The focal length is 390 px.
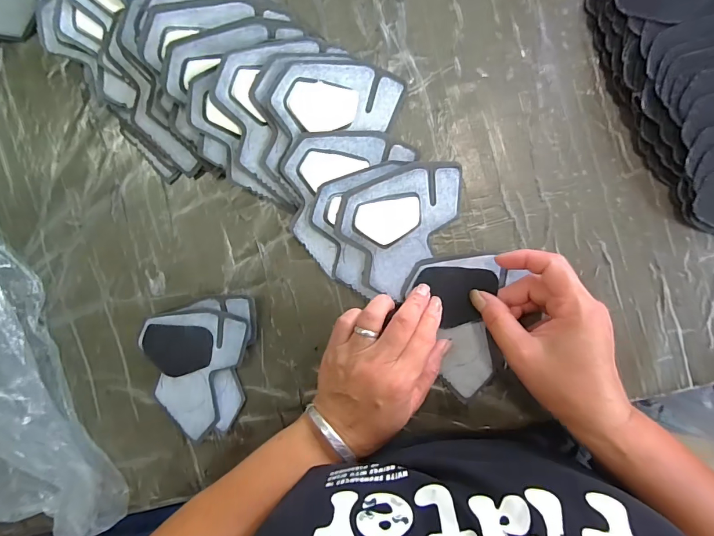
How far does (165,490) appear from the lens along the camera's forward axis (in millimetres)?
373

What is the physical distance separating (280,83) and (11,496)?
404 millimetres

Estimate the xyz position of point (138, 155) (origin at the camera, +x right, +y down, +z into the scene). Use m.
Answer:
(-0.199, -0.102, 0.349)

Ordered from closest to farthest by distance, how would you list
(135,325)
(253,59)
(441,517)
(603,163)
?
(441,517) → (253,59) → (603,163) → (135,325)

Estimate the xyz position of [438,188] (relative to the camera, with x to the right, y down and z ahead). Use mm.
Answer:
(68, -66, 329)

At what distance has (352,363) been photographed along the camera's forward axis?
0.975 ft

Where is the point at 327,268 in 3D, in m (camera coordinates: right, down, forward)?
(-0.026, 0.001, 0.344)

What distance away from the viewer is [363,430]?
29.7 centimetres

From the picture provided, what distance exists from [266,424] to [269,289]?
127 millimetres

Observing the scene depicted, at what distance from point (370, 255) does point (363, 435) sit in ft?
0.47

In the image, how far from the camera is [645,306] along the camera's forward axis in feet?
1.09

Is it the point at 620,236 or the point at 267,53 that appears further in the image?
the point at 620,236

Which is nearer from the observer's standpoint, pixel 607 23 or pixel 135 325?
pixel 607 23

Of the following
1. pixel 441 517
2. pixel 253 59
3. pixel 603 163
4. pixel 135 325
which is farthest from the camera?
pixel 135 325

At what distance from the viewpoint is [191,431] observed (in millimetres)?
360

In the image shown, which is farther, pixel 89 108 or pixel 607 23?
pixel 89 108

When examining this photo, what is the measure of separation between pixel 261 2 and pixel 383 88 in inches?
4.28

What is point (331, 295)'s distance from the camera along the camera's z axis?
34.9 centimetres

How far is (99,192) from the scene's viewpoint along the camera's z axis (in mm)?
354

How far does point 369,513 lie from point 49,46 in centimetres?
41.5

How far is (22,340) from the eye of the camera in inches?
14.01

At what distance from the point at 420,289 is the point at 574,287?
110mm

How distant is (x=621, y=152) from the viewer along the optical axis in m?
0.32
